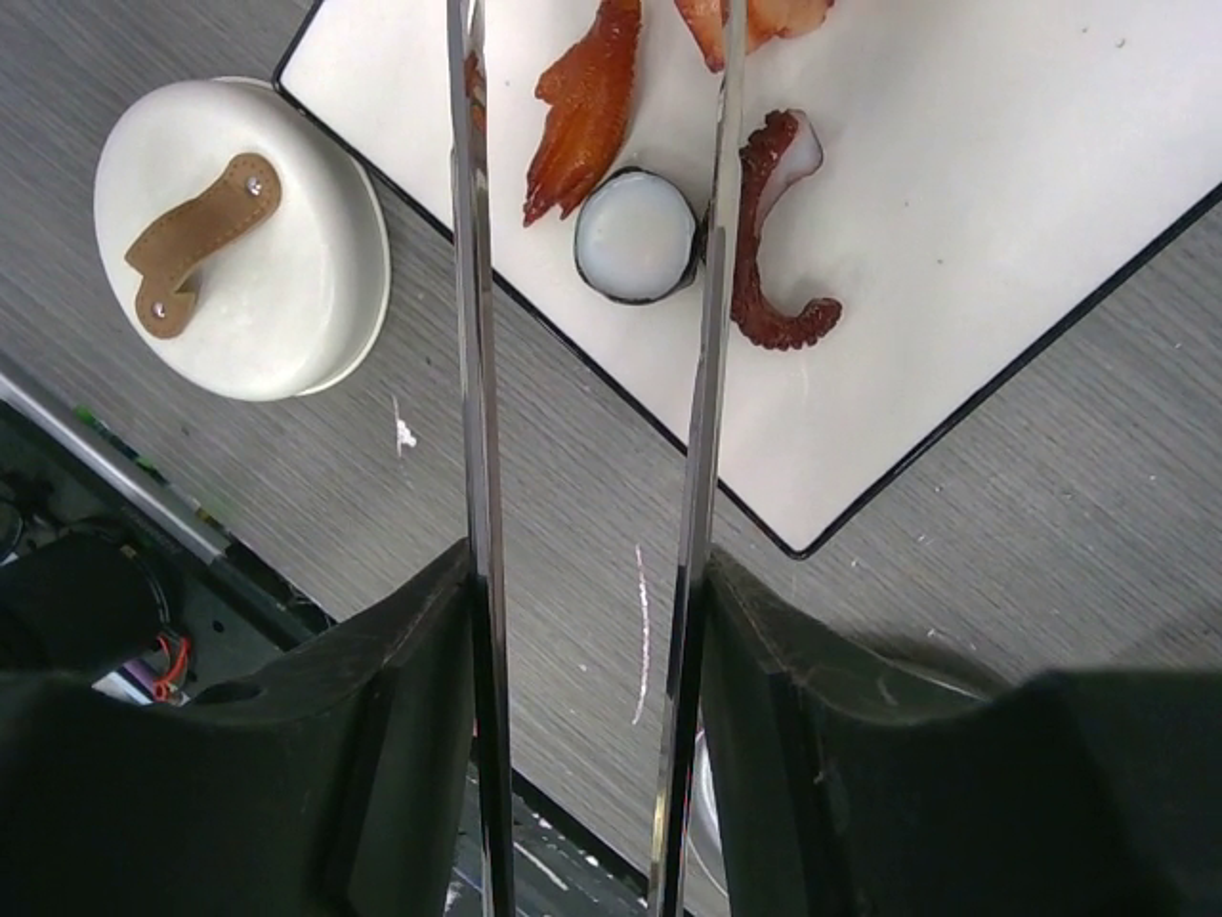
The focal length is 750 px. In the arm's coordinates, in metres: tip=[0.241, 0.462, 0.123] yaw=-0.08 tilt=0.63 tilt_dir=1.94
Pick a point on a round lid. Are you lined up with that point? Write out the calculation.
Round lid: pixel (256, 287)
Where the gripper would land if lowered straight down: (679, 441)
Error right in the picture: about -0.143 m
Error up in the picture: about 0.043 m
Picture right, in the arm's axes = (cos(yaw), sin(yaw)) = (cos(-0.08), sin(-0.08)) = (0.997, -0.080)
Picture up, in the arm's axes = (-sin(yaw), cos(yaw)) = (0.080, 0.997)
Move = error right * picture right + error up * picture up = -0.143 * (0.997, -0.080) + 0.043 * (0.080, 0.997) = (-0.139, 0.054) m
New position = tip + move = (0.241, 0.462) + (-0.139, 0.054) = (0.102, 0.516) m
Distance to move = sqrt((-0.139)^2 + 0.054^2) = 0.149 m
Lined up (within 0.02 m)? 0.149 >= 0.02, so no
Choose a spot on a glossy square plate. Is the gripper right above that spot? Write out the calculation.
Glossy square plate: pixel (1020, 148)
Where the gripper would land if lowered straight down: (679, 441)
Error right in the picture: about 0.082 m
Error up in the picture: about 0.081 m
Picture right, in the arm's axes = (cos(yaw), sin(yaw)) = (cos(-0.08), sin(-0.08)) = (0.997, -0.080)
Picture up, in the arm's axes = (-sin(yaw), cos(yaw)) = (0.080, 0.997)
Move = error right * picture right + error up * picture up = 0.082 * (0.997, -0.080) + 0.081 * (0.080, 0.997) = (0.088, 0.074) m
New position = tip + move = (0.241, 0.462) + (0.088, 0.074) = (0.329, 0.536) m
Distance to move = sqrt(0.088^2 + 0.074^2) = 0.115 m
Lined up (within 0.02 m)? 0.115 >= 0.02, so no
